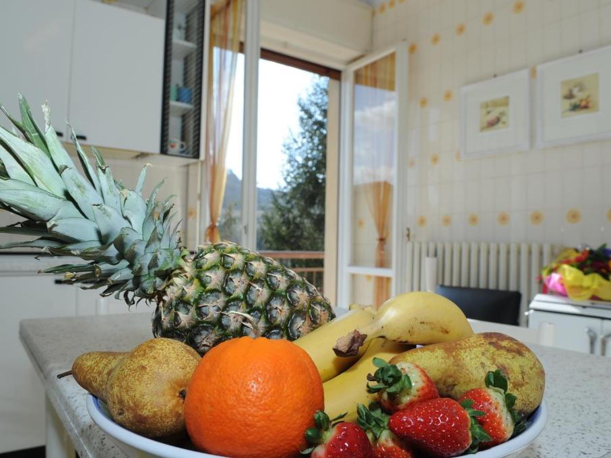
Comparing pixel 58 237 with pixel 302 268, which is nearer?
pixel 58 237

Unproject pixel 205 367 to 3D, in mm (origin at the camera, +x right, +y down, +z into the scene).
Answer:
(-80, 111, 373)

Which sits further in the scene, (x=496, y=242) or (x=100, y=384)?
(x=496, y=242)

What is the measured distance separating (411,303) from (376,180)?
3.92 meters

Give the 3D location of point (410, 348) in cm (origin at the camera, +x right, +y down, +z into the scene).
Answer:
(13, 15, 58)

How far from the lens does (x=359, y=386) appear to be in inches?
17.6

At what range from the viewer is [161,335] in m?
0.67

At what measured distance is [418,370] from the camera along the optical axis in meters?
0.38

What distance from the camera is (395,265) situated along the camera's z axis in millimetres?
4033

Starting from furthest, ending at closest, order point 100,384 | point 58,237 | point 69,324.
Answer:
point 69,324
point 58,237
point 100,384

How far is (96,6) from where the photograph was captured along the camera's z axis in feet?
9.40

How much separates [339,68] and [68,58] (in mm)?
2755

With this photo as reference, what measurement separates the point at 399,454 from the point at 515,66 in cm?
370

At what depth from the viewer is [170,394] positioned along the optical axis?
388 millimetres

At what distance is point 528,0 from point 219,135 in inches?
96.8

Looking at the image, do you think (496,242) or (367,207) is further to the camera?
(367,207)

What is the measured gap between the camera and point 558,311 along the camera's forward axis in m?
2.45

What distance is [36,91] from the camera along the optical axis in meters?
2.69

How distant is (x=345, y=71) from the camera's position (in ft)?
15.8

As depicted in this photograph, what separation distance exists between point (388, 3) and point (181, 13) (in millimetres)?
2172

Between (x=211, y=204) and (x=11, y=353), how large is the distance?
1.56 meters

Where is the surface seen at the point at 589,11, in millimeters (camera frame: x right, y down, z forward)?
(1867, -1430, 3086)

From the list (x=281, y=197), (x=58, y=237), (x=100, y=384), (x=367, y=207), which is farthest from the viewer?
(x=281, y=197)
